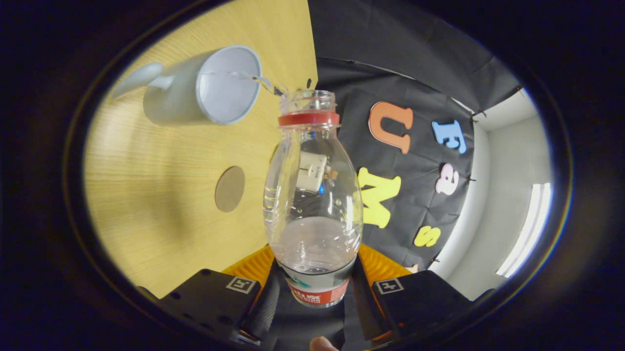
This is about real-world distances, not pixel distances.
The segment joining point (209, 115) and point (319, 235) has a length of 13.7 cm.
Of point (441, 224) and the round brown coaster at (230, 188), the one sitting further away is point (441, 224).
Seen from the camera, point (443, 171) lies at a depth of 87.1 cm.
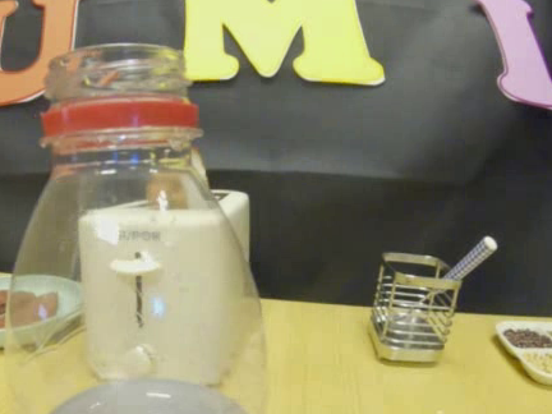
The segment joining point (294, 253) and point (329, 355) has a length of 25.7 cm.
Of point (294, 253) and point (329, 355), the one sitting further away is point (294, 253).
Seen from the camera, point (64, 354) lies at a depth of 7.3 cm.
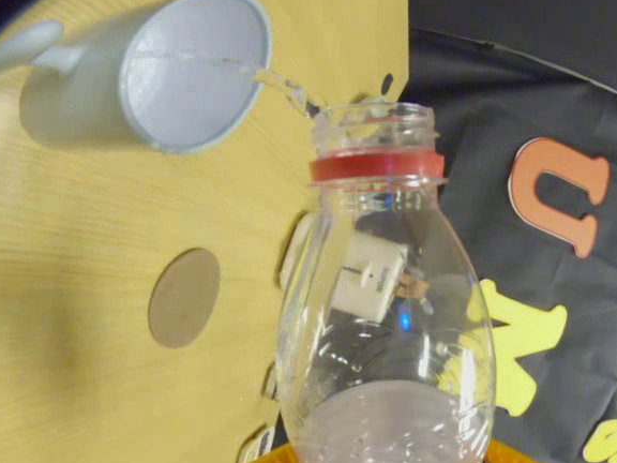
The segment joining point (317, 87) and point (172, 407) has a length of 52.8 cm.
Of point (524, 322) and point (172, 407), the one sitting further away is point (524, 322).
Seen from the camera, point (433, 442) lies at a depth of 6.7 cm.
